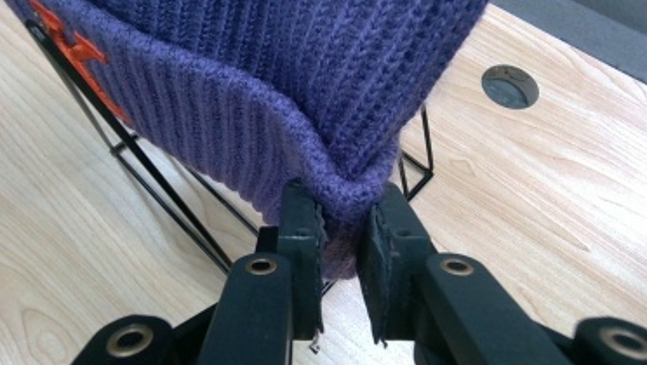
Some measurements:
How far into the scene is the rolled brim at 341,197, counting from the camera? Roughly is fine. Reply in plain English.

Judging by eye, the rolled brim at 341,197 is 9 cm from the camera.

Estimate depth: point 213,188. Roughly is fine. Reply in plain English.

The distance between the lens and point 213,188 is 28 cm.

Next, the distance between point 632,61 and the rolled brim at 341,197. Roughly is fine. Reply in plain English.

The straight-line distance between point 632,61 and the rolled brim at 341,197 is 152 cm.

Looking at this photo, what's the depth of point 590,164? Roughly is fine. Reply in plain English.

Relative to the camera, point 590,164 sits at a depth of 31 cm.

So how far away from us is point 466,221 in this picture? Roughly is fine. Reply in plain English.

Point 466,221 lies at roughly 28 cm from the camera.

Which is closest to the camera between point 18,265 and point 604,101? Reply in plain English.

Of point 18,265 and point 604,101, nearest the camera position is point 18,265.

